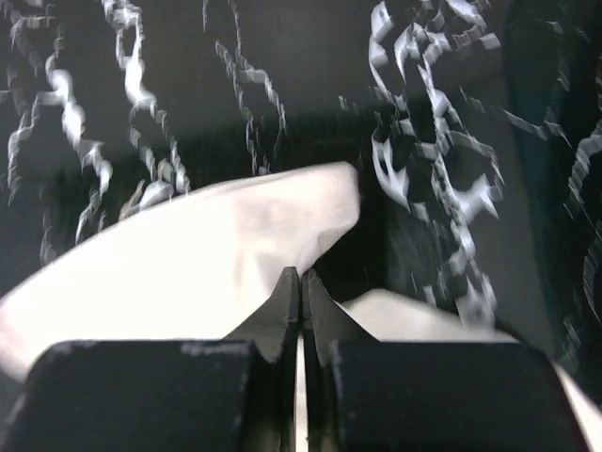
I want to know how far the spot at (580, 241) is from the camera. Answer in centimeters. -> That's 15.9cm.
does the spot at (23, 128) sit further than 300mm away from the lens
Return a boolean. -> False
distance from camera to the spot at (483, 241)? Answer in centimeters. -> Approximately 16.1cm.
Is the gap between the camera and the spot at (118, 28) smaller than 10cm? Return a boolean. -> False
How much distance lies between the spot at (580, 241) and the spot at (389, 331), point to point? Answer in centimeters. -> Somewhere around 9.2cm.
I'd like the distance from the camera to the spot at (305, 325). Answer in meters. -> 0.091m from the camera.
